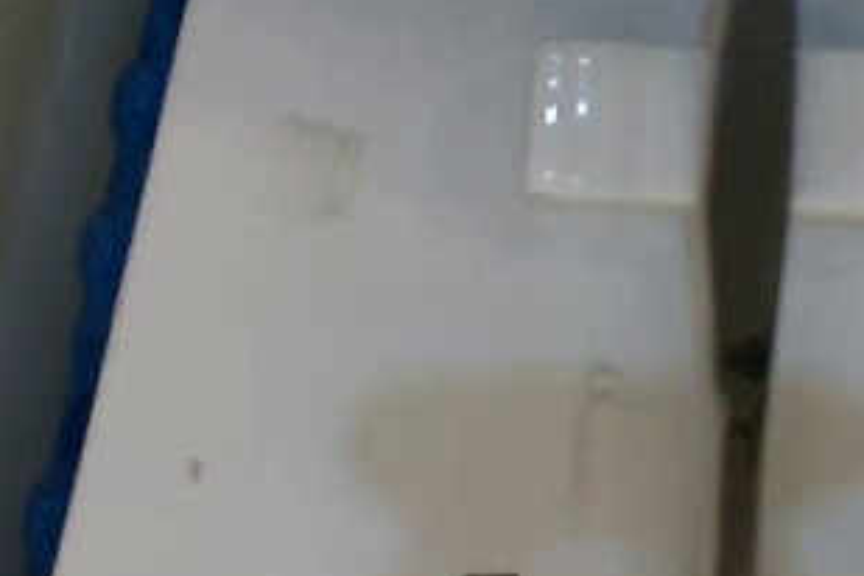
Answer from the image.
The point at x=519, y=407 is zero centimetres above the tabletop.
